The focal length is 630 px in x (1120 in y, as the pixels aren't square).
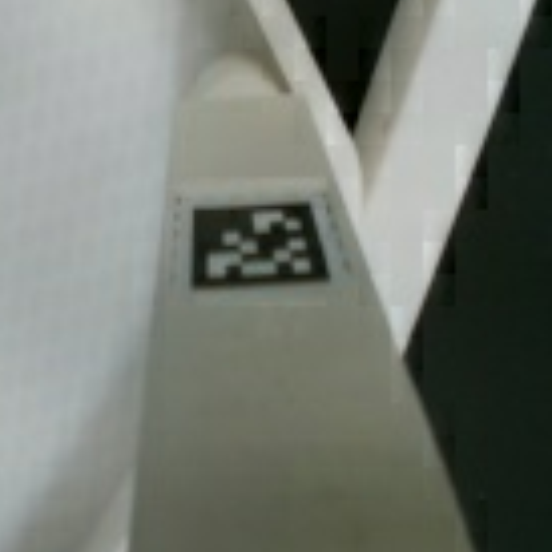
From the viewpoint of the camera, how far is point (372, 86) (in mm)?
183

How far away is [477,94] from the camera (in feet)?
0.52

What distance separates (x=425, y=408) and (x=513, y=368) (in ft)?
0.09

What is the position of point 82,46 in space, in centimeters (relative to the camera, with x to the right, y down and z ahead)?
(-5.3, -3.6, 17.4)

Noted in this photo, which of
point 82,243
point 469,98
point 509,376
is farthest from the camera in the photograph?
point 509,376

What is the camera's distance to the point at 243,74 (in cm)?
16.9

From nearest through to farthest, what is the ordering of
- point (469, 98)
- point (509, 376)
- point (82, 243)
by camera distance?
point (469, 98) < point (82, 243) < point (509, 376)

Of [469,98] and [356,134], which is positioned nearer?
[469,98]

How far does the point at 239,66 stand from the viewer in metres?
0.17

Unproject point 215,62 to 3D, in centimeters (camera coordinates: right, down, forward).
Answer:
(-1.7, -3.4, 17.8)

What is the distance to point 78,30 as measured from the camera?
0.17 metres

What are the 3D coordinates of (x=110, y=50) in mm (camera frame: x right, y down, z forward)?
(-46, -35, 175)

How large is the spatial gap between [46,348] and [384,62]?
0.11 m

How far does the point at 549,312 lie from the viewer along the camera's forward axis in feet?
0.67

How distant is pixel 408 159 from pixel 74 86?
9.1cm

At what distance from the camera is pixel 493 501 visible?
21.3 cm

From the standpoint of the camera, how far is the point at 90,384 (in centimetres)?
18.9

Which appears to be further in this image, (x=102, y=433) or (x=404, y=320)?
(x=102, y=433)

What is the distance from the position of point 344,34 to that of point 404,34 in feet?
0.06

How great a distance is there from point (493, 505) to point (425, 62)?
98 millimetres

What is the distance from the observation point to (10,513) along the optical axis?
0.19 m

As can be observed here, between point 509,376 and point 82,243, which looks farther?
point 509,376

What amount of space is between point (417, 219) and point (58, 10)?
0.10m
